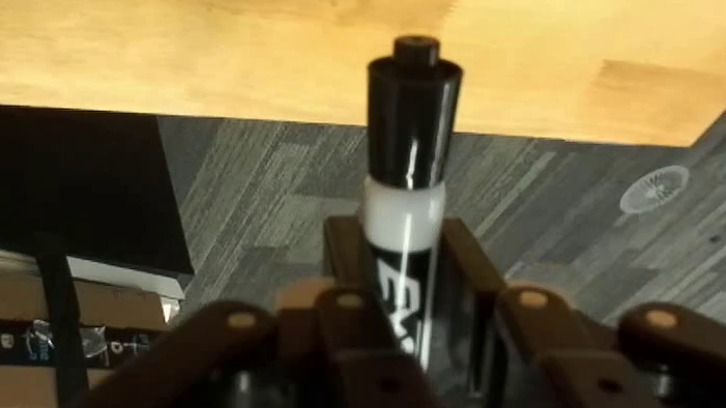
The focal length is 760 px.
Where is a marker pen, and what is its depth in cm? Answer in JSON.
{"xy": [411, 76], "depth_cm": 14.3}
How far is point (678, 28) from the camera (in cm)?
48.3
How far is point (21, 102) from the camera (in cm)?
39.6
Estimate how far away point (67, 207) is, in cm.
117.2
